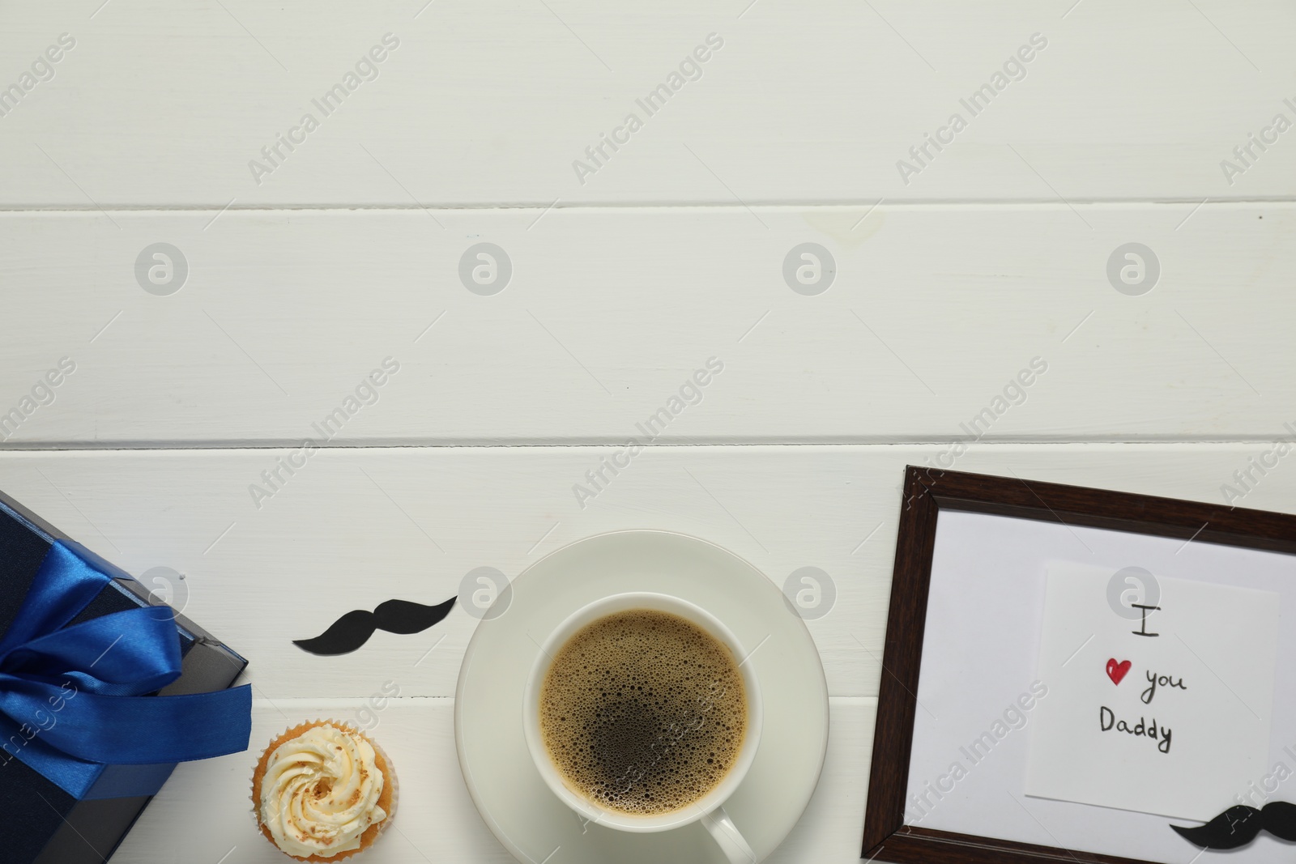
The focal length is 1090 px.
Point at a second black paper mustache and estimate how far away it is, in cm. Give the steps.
Location: (373, 622)
Opposite edges: (298, 647), (454, 602)
Apparent size = √((454 − 298)² + (647 − 602)²) = 162 px
Physical size ≈ 6.7 cm
Depth = focal length × physical size ÷ apparent size = 1090 × 6.7 ÷ 162 = 45.1 cm
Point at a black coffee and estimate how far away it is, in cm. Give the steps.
Location: (641, 712)
Opposite edges: (541, 702), (745, 721)
Apparent size = √((745 − 541)² + (721 − 702)²) = 205 px
Physical size ≈ 7.8 cm
Depth = focal length × physical size ÷ apparent size = 1090 × 7.8 ÷ 205 = 41.5 cm
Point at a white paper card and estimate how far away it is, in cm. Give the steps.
Location: (1153, 691)
Opposite edges: (1075, 799), (1228, 587)
Apparent size = √((1228 − 1075)² + (799 − 587)²) = 261 px
Physical size ≈ 10.6 cm
Depth = focal length × physical size ÷ apparent size = 1090 × 10.6 ÷ 261 = 44.3 cm
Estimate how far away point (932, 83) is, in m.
0.478
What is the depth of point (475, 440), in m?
0.460
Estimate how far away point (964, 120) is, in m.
0.475
